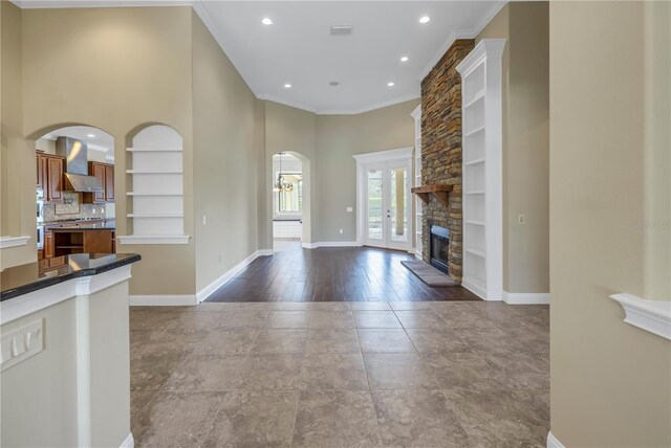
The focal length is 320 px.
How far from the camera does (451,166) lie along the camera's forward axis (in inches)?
194

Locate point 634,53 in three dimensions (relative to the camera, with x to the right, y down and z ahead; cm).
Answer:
(103, -59, 110)

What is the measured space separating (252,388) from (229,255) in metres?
3.44

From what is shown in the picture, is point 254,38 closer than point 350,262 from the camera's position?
Yes

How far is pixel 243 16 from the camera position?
13.9 ft

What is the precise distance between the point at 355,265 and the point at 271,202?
8.74ft

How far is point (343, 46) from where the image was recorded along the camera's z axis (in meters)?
5.16

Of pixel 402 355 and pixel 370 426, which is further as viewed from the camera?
pixel 402 355

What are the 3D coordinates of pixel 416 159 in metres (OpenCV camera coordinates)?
(1.82, -1.44, 7.18)

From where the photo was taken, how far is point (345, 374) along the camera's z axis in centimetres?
234

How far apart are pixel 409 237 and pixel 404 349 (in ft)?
18.5

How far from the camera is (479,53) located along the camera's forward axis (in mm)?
4055

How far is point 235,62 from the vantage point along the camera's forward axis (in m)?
5.62

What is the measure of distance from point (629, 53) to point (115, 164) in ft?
15.2

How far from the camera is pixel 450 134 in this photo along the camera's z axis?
491 cm

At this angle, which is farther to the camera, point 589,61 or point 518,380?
point 518,380

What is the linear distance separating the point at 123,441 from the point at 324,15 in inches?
189

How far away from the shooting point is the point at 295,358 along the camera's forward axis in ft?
8.48

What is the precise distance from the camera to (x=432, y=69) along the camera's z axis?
5.81m

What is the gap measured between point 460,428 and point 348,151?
26.2 feet

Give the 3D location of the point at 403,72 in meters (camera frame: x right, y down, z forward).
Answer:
(1.32, -2.97, 6.28)

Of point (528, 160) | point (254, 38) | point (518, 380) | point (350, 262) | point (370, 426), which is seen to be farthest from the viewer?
point (350, 262)

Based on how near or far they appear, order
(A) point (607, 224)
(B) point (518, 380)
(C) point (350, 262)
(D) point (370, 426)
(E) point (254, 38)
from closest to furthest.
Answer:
(A) point (607, 224)
(D) point (370, 426)
(B) point (518, 380)
(E) point (254, 38)
(C) point (350, 262)
